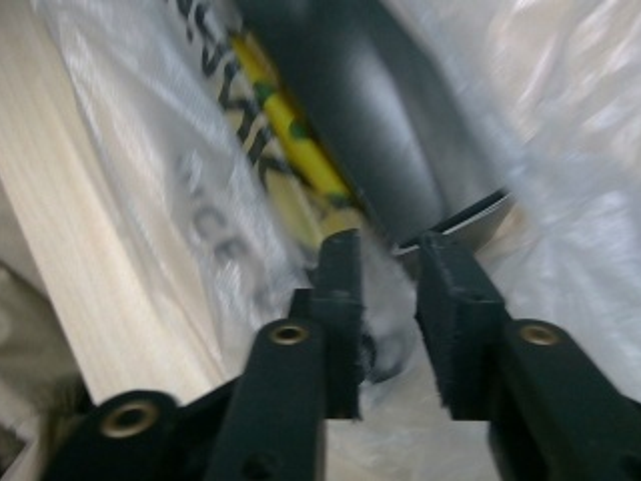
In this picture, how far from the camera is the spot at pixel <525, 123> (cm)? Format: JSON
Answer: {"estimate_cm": 19.1}
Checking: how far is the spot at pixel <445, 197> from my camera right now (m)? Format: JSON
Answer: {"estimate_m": 0.130}
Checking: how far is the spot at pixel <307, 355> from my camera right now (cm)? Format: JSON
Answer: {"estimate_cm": 6.6}
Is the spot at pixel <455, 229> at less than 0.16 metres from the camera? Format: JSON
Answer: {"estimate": true}
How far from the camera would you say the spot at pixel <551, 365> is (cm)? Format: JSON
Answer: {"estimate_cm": 6.0}
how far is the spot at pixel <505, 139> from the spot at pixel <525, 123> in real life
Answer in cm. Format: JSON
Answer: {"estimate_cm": 1.3}
